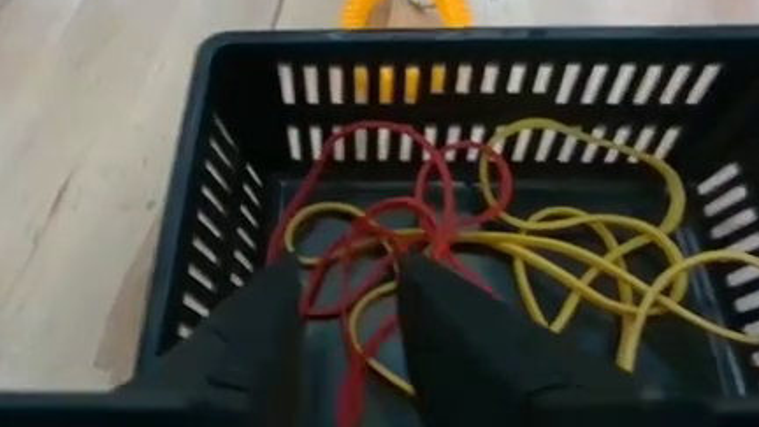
After the wrist spins the camera 360 degrees about its viewing axis, where does the basket located at 730,97 appear, left or right? -> right
Suppose two copies of the basket located at 730,97 slid sideways at the same speed in opposite directions. Which way, left or right, is the one that exits the photo first going? -> right
